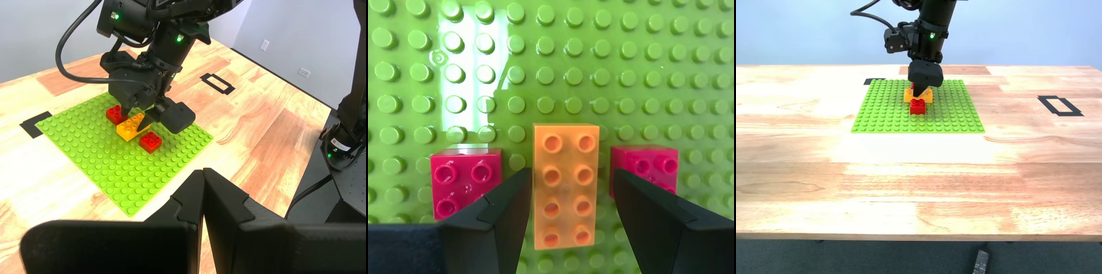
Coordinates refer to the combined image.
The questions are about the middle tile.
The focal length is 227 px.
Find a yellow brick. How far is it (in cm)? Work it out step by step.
Location: (566, 186)
Edge pixels: (564, 247), (566, 124)
Size in pixels = sqrt((566 - 564)^2 + (247 - 124)^2) = 123 px
True size ≈ 6.4 cm
Distance from the camera = focal length * true size / size in pixels = 227 * 6.4 / 123 = 11.8 cm
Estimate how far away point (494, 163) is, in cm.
11.1
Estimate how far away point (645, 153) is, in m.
0.121
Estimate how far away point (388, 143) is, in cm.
11.8
